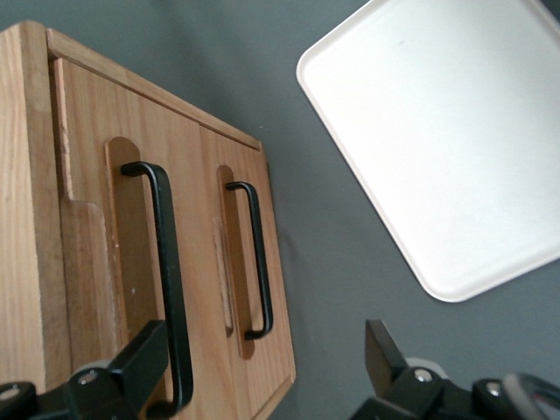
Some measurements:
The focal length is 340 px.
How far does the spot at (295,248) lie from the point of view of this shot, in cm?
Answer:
47.2cm
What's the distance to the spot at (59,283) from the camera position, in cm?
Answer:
18.2cm
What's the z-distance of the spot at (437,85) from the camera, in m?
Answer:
0.410m
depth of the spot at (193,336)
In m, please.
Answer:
0.266m
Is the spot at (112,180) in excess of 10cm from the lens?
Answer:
yes
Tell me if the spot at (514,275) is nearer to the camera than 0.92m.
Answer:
yes
